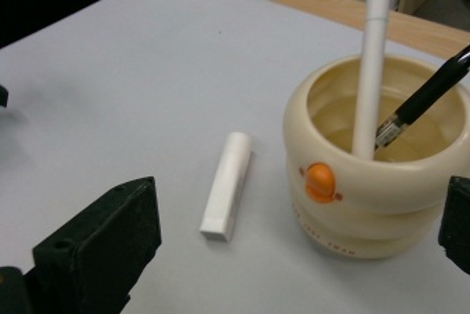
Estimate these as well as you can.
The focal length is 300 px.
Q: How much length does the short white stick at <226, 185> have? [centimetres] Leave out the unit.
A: 9.0
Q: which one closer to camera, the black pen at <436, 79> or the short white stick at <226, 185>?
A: black pen
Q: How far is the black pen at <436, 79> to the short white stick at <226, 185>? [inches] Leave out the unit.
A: 6.0
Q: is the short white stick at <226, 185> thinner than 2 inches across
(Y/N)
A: Y
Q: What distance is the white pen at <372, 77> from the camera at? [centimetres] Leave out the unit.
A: 15.7
